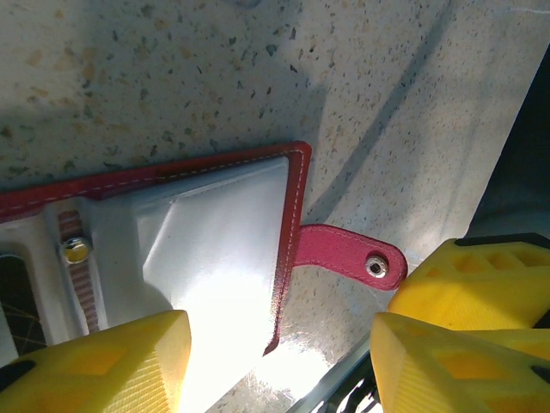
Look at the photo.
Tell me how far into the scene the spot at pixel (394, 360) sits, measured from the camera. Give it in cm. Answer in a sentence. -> Seen from the camera, the spot at pixel (394, 360) lies at a depth of 7.5 cm.
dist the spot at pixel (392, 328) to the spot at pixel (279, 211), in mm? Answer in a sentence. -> As the crow flies, the spot at pixel (392, 328) to the spot at pixel (279, 211) is 54 mm.
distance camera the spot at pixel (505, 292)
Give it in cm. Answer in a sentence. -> The spot at pixel (505, 292) sits 11.5 cm from the camera.
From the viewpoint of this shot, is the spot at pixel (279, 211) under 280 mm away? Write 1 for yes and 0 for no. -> 1
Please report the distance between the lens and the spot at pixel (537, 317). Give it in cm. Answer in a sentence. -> From where the picture was taken, the spot at pixel (537, 317) is about 12.0 cm away.
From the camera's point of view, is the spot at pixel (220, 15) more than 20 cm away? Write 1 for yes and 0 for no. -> 0
